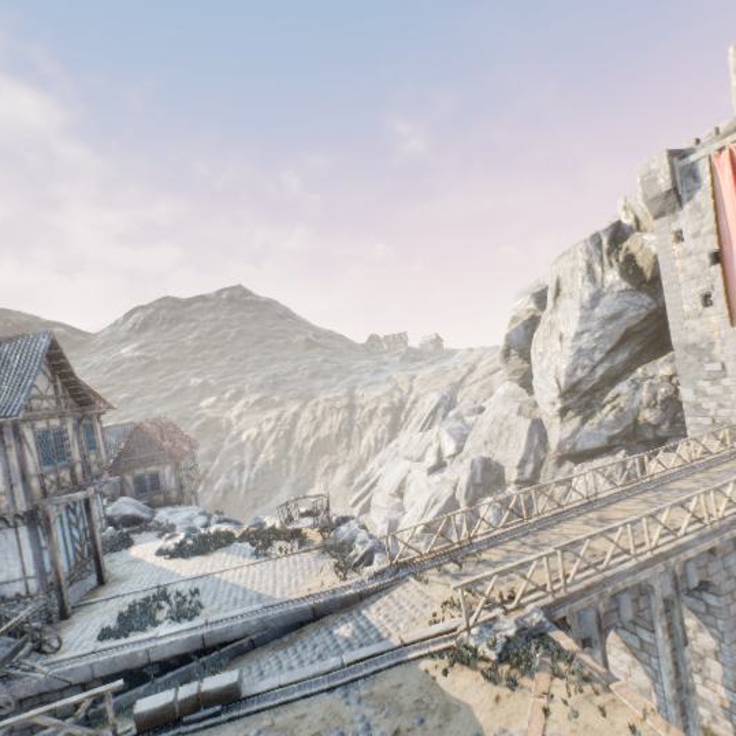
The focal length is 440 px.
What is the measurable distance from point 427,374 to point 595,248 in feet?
165

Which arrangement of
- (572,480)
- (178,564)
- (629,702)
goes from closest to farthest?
1. (629,702)
2. (178,564)
3. (572,480)

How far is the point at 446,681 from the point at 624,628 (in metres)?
7.55

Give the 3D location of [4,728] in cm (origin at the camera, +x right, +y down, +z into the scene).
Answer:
(-671, 668, 774)

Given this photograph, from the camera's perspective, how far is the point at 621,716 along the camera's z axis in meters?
7.19

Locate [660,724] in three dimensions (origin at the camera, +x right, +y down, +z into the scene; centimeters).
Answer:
(471, 576, 685)

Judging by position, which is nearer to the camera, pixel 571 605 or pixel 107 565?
pixel 571 605

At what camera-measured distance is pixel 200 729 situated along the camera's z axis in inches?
329

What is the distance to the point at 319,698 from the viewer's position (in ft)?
28.7

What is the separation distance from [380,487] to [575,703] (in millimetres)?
40415

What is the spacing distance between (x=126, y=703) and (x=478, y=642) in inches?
383

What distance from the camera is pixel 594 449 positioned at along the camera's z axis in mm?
28196

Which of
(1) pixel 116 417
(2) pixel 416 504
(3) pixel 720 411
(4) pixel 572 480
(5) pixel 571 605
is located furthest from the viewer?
(1) pixel 116 417

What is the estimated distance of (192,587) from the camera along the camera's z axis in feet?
50.3

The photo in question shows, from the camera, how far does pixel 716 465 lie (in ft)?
61.9

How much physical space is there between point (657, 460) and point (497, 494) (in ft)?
50.8

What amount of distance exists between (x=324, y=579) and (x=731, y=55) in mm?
31808

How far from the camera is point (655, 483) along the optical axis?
17824 millimetres

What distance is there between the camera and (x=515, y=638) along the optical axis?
928cm

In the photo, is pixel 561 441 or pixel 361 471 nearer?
pixel 561 441

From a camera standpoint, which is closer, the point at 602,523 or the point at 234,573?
the point at 602,523

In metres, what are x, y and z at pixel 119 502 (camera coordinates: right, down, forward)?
(-14.79, 8.11, 25.61)

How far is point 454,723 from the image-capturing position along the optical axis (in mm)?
7584
